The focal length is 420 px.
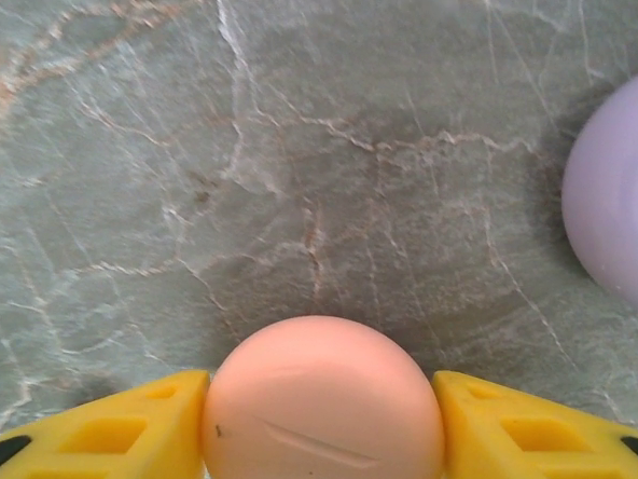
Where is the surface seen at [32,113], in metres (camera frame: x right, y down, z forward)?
(-0.068, -0.030, 0.099)

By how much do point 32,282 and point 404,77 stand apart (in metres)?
0.103

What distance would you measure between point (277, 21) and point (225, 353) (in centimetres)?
7.7

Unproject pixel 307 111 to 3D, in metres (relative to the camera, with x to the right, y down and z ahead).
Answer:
(-0.002, -0.028, 0.091)

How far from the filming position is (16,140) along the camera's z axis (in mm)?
101

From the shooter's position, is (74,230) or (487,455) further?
(74,230)

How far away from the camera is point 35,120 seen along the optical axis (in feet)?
0.325

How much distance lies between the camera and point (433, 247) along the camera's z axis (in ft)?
0.304

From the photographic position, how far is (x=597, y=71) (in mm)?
82

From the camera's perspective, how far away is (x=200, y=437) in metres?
0.081

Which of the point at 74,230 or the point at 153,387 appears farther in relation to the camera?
the point at 74,230

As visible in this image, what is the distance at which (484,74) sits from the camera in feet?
0.279

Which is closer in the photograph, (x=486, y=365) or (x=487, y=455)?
(x=487, y=455)

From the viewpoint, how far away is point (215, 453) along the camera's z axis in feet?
0.265

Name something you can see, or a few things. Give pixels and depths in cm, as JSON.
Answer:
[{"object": "lilac case", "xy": [620, 193], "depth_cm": 7.0}, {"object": "pink case", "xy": [323, 408], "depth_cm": 7.7}]

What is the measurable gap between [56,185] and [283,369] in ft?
0.235

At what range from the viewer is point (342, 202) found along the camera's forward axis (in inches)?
3.68

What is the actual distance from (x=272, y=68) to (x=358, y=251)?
0.044m
